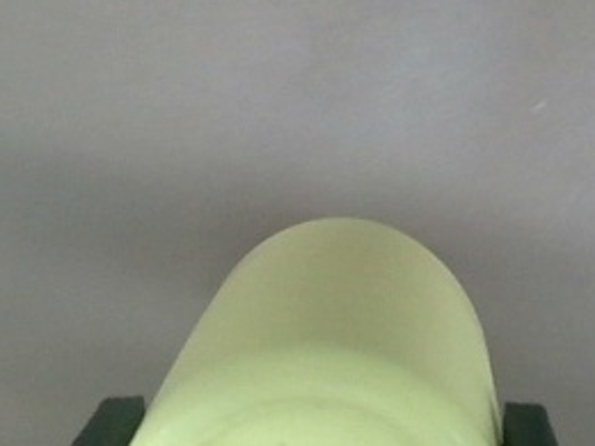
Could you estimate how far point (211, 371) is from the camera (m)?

About 0.131 meters from the camera.

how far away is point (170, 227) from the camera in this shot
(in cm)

Depth: 30.6 centimeters.

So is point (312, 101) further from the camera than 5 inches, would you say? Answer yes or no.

yes

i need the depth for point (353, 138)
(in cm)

The camera is 29.7 centimeters from point (353, 138).

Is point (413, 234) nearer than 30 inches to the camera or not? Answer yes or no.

yes

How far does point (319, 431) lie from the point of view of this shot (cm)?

12.3 centimeters from the camera.

